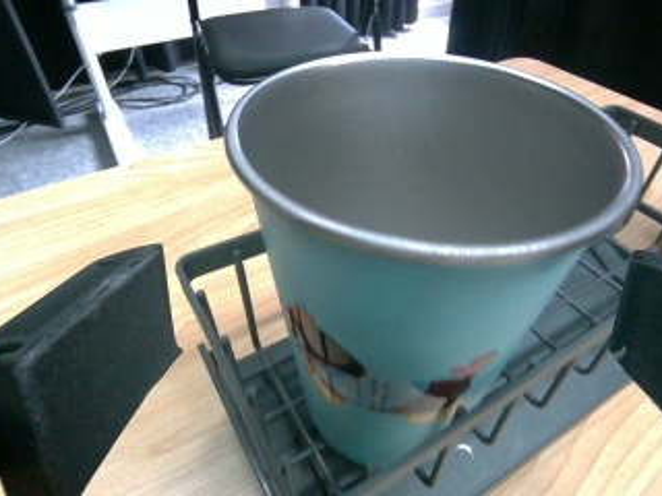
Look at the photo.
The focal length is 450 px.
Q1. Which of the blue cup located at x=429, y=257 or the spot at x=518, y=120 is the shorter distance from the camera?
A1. The blue cup located at x=429, y=257

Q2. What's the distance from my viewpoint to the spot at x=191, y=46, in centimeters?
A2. 197.6 cm

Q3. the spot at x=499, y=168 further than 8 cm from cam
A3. Yep

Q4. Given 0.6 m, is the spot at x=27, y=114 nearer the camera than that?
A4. Nope

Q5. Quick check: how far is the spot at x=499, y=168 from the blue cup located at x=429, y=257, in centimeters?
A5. 7.3 cm

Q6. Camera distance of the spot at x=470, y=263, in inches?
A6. 2.7 in

